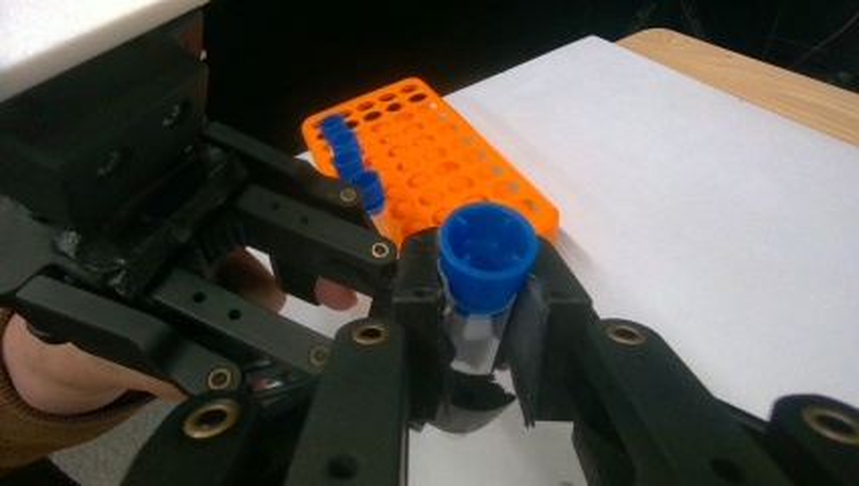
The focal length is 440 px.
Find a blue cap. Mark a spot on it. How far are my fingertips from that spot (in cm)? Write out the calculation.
Where the fingertips would meet: at (463, 268), depth ≈ 11.2 cm
Blue cap: at (487, 237), depth ≈ 9.3 cm
Forward = object depth - fingertip depth = 9.3 - 11.2 = -1.9 cm
Right of the fingertips ≈ 0.3 cm
Down from the fingertips ≈ -0.8 cm
Straight-line distance = √(forward² + right² + down²) = √((-1.9)² + 0.3² + (-0.8)²) = 2.1 cm
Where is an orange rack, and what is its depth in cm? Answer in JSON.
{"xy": [442, 169], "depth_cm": 32.7}
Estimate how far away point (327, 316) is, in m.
0.312
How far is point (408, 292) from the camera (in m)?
0.078
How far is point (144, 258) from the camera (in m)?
0.115
